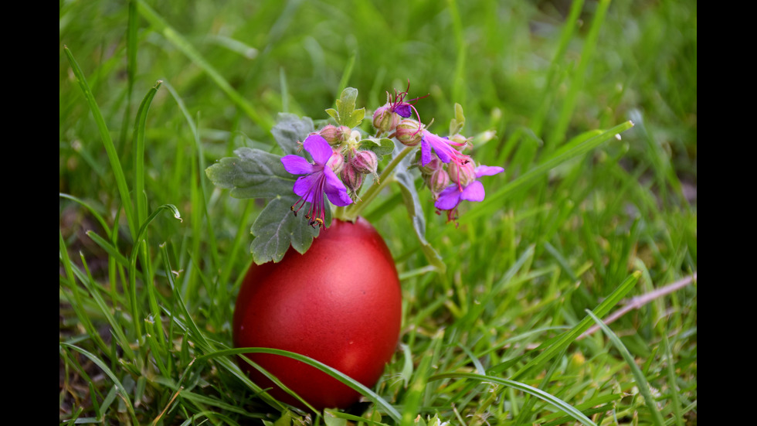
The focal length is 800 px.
1. Assess if the blade of grass at <105, 143> is at a larger distance from the camera than the small twig at <643, 301>.
no
2. how far the flower cluster at <363, 161> from the blade of grass at <105, 143>
A rough figure will do.
Just about 7 centimetres.
3. What's the distance to the fuzzy leaf at <415, 211> from the camera position? A rough figure will do.
Its depth is about 22 centimetres.
